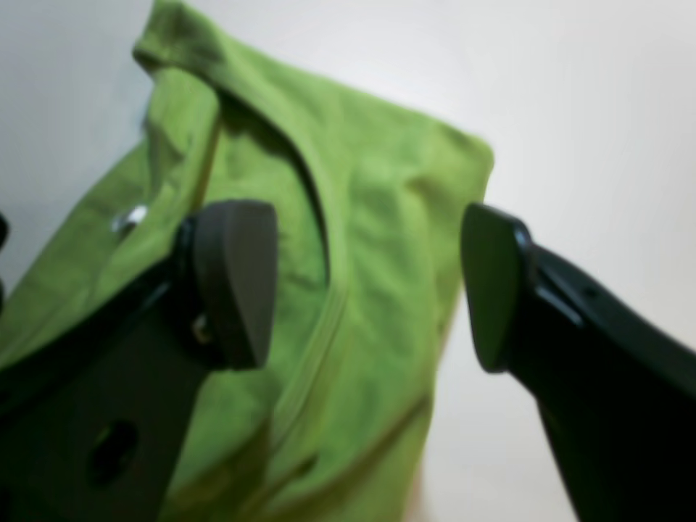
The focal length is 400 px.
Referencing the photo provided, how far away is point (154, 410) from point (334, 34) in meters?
0.287

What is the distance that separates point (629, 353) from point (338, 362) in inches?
4.78

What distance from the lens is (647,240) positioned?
225 millimetres

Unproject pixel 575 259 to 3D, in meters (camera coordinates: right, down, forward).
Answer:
(0.130, -0.001, 0.220)

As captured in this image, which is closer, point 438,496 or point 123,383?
point 123,383

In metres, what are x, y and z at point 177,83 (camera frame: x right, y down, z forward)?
(-0.085, -0.089, 0.202)

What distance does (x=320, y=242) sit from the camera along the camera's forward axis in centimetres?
18.5

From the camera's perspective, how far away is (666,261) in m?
0.220

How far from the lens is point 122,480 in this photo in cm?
6.7

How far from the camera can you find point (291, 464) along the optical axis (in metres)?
0.152

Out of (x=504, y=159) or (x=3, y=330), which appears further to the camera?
(x=504, y=159)

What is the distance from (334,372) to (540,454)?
0.105m

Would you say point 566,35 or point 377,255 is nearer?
point 377,255

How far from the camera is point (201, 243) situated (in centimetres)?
7.9

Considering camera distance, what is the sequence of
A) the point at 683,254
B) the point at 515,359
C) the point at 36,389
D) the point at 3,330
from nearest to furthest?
1. the point at 36,389
2. the point at 515,359
3. the point at 3,330
4. the point at 683,254

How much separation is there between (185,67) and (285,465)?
193 millimetres

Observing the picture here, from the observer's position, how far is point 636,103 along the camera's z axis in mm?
269

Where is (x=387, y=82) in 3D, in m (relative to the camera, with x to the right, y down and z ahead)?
(0.027, -0.122, 0.270)

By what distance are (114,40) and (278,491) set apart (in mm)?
303

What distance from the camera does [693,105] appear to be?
0.270 meters

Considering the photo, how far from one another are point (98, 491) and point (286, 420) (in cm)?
9.5

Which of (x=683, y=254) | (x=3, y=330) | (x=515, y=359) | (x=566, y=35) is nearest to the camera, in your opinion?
(x=515, y=359)

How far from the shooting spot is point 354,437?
156mm
